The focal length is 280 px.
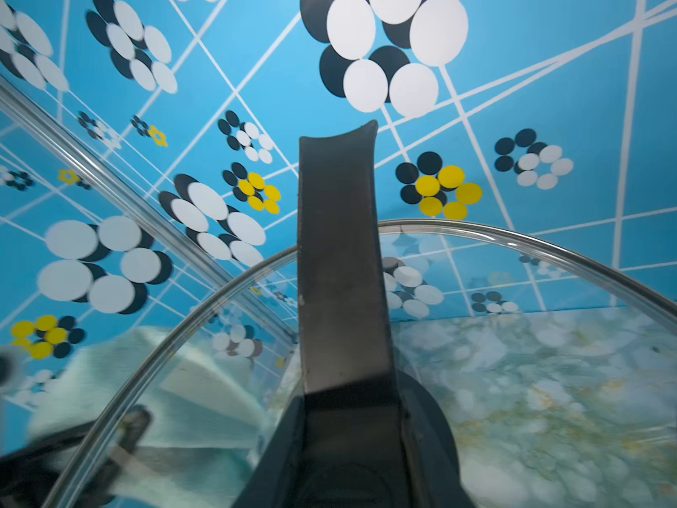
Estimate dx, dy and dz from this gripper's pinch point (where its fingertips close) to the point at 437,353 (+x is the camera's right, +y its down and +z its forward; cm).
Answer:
(18.7, 12.6, 44.3)

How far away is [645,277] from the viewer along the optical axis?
1.229 ft

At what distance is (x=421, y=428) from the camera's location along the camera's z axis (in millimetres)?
75

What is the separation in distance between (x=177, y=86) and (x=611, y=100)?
54.9 cm

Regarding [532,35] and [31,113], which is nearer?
[532,35]

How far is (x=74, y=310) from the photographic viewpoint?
59.4cm

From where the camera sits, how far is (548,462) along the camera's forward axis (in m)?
0.36

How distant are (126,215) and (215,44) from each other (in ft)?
1.61

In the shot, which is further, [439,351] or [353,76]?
[439,351]

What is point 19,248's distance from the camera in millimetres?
552

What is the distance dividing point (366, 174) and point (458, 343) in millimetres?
505

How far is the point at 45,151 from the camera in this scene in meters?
0.59

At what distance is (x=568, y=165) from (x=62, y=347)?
35.24 inches

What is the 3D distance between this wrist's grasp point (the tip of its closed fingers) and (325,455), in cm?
1.7

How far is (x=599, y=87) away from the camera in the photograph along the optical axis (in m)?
0.26

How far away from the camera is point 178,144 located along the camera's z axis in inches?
20.43

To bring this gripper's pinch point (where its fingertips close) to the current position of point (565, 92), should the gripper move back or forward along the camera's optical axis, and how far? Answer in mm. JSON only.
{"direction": "forward", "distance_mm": 178}

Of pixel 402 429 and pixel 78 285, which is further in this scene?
pixel 78 285

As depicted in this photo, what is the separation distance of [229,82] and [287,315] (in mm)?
556

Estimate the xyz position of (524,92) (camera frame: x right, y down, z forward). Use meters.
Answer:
(0.190, -0.154, 0.286)

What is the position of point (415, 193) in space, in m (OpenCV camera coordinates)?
(0.113, -0.082, 0.412)

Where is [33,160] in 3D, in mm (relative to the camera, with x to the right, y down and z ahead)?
(-627, -180, 581)

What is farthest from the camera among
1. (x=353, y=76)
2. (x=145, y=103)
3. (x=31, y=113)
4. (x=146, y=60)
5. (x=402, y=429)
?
(x=31, y=113)

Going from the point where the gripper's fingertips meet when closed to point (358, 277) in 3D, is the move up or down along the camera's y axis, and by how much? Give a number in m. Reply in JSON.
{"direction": "up", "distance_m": 0.042}

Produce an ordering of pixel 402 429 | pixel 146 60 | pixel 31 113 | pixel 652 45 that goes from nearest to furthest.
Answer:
pixel 402 429, pixel 652 45, pixel 146 60, pixel 31 113

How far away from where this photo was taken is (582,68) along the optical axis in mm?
258

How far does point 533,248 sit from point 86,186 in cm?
83.6
